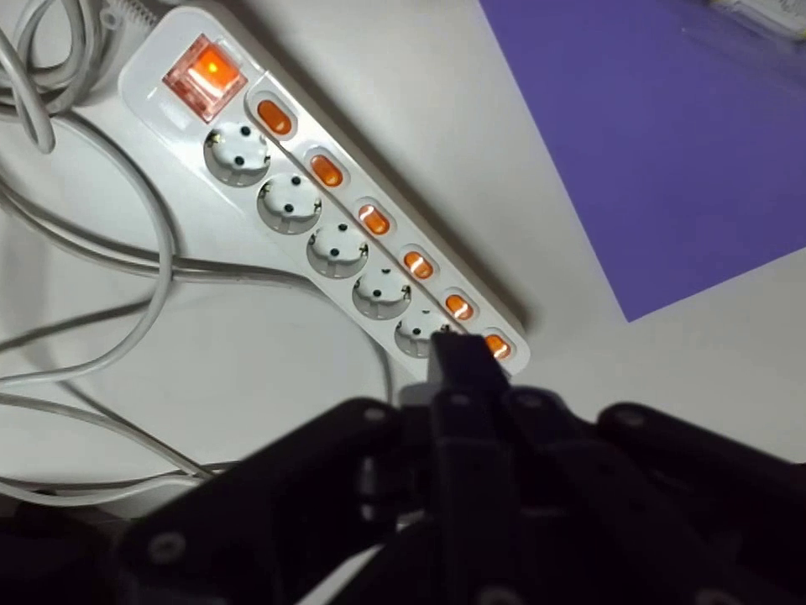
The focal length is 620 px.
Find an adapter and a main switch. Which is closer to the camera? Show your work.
Adapter: pixel (337, 206), depth ≈ 37.3 cm
Main switch: pixel (205, 78), depth ≈ 33.7 cm
Comparison: 33.7 < 37.3
Answer: main switch
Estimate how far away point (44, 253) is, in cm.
44.1
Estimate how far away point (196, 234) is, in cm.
42.9
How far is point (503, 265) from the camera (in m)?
0.43
